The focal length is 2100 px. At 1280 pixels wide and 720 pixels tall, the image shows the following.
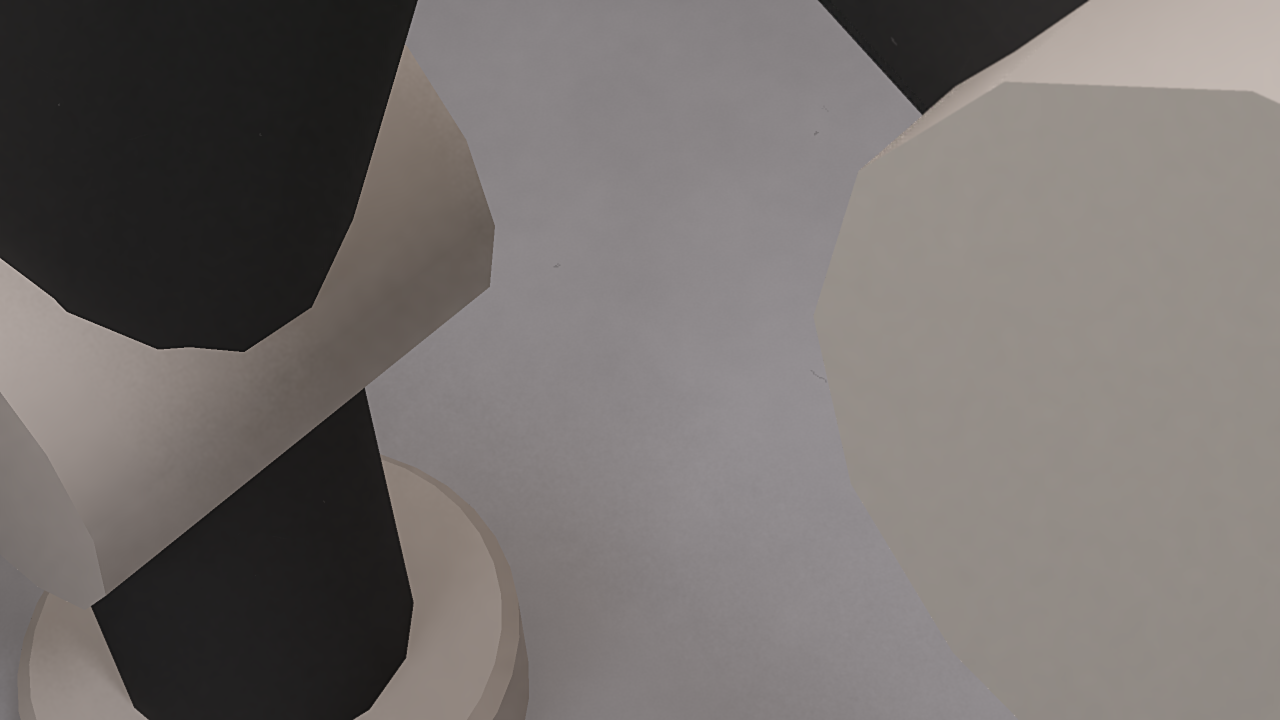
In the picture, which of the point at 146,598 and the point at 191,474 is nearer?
the point at 191,474

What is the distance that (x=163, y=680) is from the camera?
1.576 ft

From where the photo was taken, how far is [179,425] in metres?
0.385

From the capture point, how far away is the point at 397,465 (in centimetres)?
55.7

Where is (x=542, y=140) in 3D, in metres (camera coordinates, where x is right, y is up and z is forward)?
(-0.032, 0.072, 0.691)

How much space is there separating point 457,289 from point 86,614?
161 mm

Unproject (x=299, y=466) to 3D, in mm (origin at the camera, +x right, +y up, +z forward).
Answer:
(-71, -22, 436)

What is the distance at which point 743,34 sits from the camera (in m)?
0.721

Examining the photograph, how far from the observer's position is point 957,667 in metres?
0.547

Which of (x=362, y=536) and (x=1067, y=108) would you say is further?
(x=362, y=536)

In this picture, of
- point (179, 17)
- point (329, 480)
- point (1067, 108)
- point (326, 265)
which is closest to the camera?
point (1067, 108)

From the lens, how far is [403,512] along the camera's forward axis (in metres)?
0.546

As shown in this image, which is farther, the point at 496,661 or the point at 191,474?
the point at 496,661

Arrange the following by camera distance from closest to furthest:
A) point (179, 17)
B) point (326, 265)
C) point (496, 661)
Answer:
point (179, 17) < point (326, 265) < point (496, 661)

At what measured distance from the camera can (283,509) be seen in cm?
44.1

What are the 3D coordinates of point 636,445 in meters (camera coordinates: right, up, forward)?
(-0.001, -0.024, 0.602)

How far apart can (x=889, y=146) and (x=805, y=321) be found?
17.97 inches

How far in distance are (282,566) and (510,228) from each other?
23.1 cm

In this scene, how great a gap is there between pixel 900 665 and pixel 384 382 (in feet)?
0.583

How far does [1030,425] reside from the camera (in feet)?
0.592

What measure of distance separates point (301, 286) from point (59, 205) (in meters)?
0.057

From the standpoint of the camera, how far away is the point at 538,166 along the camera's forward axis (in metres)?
0.682

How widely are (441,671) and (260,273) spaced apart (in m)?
0.177
